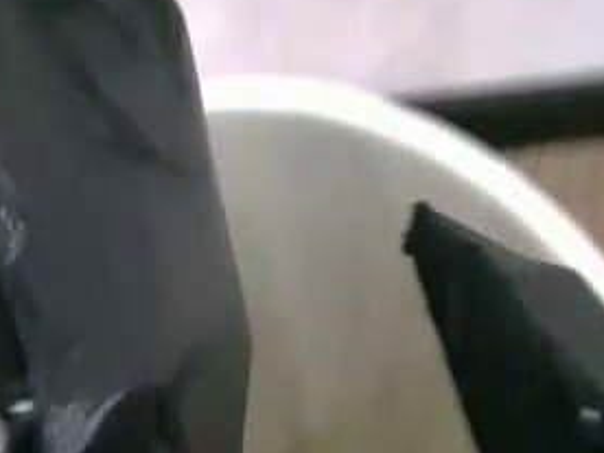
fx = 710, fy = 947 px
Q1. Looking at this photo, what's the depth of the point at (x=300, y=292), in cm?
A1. 32.7 cm, roughly.

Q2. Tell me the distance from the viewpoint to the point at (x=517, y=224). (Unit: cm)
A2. Looks like 24.9 cm.

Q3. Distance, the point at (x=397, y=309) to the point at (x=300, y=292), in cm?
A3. Estimated: 4.5 cm.

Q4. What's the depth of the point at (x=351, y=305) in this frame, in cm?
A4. Close to 31.9 cm.

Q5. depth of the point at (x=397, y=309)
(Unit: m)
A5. Around 0.306 m.

